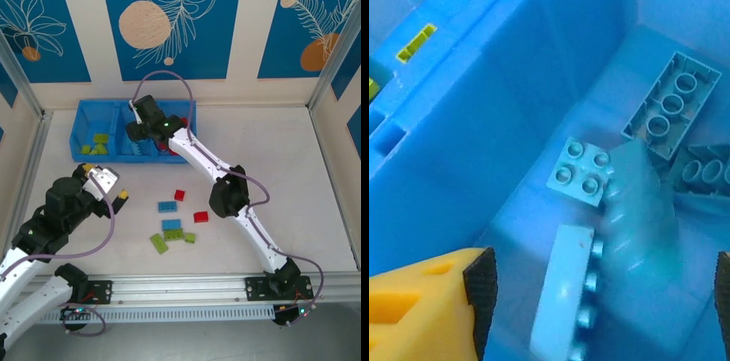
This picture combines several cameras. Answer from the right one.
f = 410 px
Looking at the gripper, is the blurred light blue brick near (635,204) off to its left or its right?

right

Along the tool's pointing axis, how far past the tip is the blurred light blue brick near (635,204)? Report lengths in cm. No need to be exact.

approximately 10 cm

